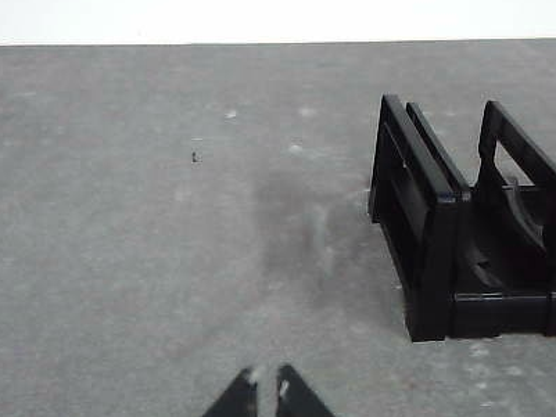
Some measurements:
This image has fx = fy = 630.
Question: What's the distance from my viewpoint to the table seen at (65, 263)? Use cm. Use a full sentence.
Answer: The camera sees the table seen at (65, 263) at a depth of 34.9cm.

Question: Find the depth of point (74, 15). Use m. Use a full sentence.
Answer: From the lens, point (74, 15) is about 0.686m away.

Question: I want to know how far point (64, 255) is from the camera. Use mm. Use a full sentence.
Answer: Point (64, 255) is at a depth of 356mm.

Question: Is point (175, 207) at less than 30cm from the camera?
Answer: No.

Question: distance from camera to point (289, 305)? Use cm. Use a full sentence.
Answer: Seen from the camera, point (289, 305) lies at a depth of 32.1cm.

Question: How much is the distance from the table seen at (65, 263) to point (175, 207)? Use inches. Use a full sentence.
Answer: In the real scene, the table seen at (65, 263) and point (175, 207) are separated by 3.2in, point to point.

